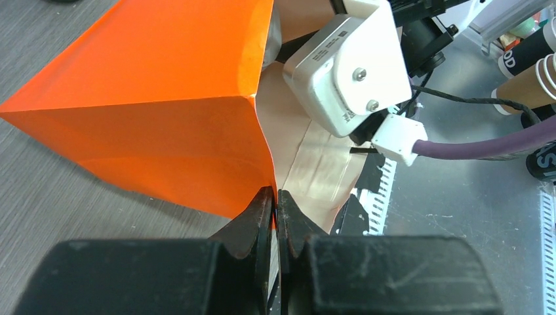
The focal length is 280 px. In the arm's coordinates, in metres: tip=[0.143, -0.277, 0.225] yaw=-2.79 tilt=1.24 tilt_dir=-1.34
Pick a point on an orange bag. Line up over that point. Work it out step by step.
Orange bag: at (138, 104)
Spot straight below the gripper: (218, 232)
Offset right in the picture ≈ -0.070 m
Offset up in the picture ≈ 0.038 m
Picture right, in the arm's axes = (cos(yaw), sin(yaw)) = (cos(-2.79), sin(-2.79)) = (-0.939, -0.344)
Picture up, in the arm's axes = (-sin(yaw), cos(yaw)) = (0.344, -0.939)
Move = offset right × picture right + offset up × picture up = -0.070 × (-0.939, -0.344) + 0.038 × (0.344, -0.939) = (0.079, -0.012) m
New position = tip + move = (0.143, -0.277) + (0.079, -0.012) = (0.222, -0.289) m
Length of the move = √(0.079² + (-0.012)²) = 0.080 m
Lined up before moving (within 0.02 m)? 0.080 ≥ 0.02, so no
